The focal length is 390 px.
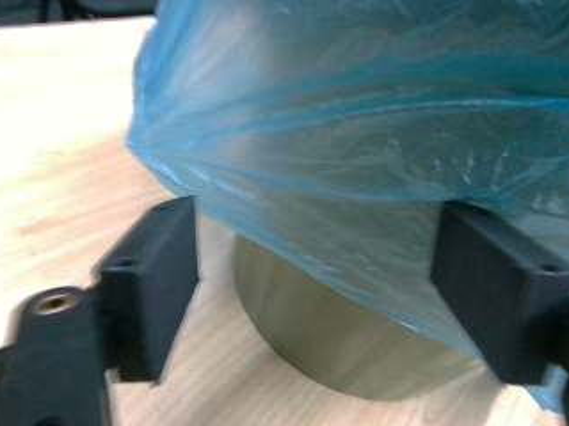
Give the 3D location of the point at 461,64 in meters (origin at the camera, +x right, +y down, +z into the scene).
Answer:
(0.036, -0.030, 0.079)

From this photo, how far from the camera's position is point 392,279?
0.386 ft

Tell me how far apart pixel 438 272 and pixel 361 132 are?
0.129ft

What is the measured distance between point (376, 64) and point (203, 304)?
16.8 centimetres

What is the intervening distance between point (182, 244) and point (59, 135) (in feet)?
0.796

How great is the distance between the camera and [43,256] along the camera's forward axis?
0.210 m

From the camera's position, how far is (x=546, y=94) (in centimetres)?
7.7

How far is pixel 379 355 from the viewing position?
17.1 centimetres

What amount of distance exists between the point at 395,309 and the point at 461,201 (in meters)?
0.050

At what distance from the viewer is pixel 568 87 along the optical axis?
0.076 metres

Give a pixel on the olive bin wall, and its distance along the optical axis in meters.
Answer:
[331,311], 0.165 meters

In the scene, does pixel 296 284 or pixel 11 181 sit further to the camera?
pixel 11 181

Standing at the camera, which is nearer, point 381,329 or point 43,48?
point 381,329

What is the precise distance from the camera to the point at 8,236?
0.694 ft

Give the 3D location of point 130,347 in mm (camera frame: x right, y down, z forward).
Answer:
(-29, 25, 72)

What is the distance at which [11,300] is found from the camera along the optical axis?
0.189 meters

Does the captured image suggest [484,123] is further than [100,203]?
No

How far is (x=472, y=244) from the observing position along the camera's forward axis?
8.3 centimetres
